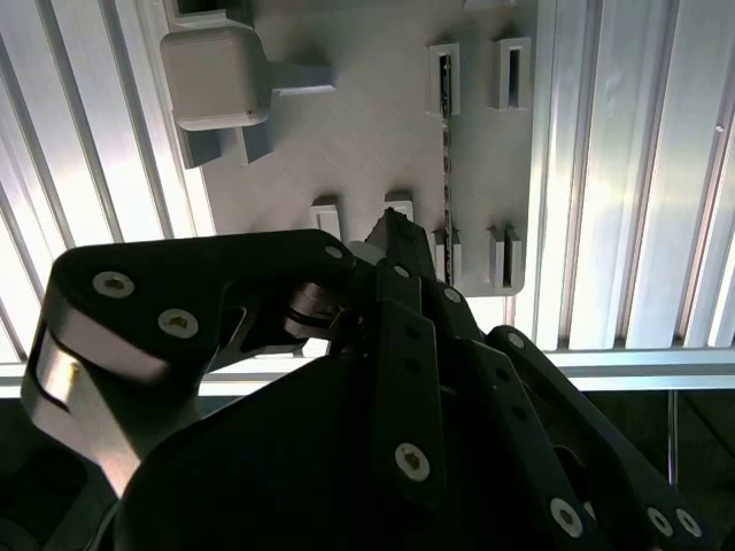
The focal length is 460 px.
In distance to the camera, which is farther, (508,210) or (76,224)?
(76,224)

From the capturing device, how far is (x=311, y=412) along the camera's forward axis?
0.08m

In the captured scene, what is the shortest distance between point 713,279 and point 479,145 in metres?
0.18

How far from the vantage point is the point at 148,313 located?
0.251ft

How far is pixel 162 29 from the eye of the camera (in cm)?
27.0

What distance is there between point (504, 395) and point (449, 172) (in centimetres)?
20.9

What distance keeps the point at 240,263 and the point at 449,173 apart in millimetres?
206

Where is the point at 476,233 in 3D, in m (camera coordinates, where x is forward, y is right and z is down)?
(0.297, 0.072, -0.025)

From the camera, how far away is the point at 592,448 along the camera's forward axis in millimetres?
95

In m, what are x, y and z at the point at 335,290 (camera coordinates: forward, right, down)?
(0.112, -0.007, 0.005)

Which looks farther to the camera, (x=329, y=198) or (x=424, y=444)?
(x=329, y=198)

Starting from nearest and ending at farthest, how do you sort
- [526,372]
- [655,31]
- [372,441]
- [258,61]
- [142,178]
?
[372,441], [526,372], [258,61], [655,31], [142,178]

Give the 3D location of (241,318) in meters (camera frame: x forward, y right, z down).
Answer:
(0.103, -0.028, 0.011)

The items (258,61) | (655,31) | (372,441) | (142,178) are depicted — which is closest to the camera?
(372,441)

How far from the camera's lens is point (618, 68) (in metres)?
0.26

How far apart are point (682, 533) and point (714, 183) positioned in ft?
0.89

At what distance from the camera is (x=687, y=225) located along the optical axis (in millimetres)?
287

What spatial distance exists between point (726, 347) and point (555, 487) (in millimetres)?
336

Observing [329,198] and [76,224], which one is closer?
[329,198]

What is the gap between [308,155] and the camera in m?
0.29

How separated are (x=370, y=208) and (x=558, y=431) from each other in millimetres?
212

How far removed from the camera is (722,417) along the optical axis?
1159 mm

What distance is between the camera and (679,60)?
0.824ft
